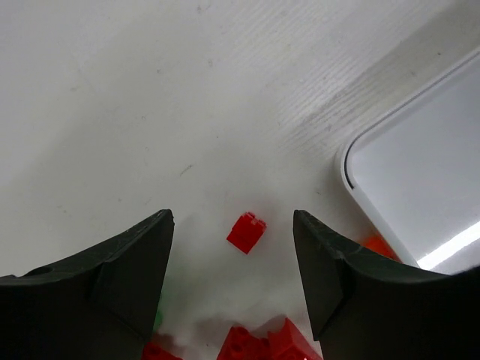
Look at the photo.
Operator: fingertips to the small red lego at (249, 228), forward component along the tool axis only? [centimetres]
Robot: 0.6 cm
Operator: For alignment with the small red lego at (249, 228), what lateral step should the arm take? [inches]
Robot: right: 0.4 in
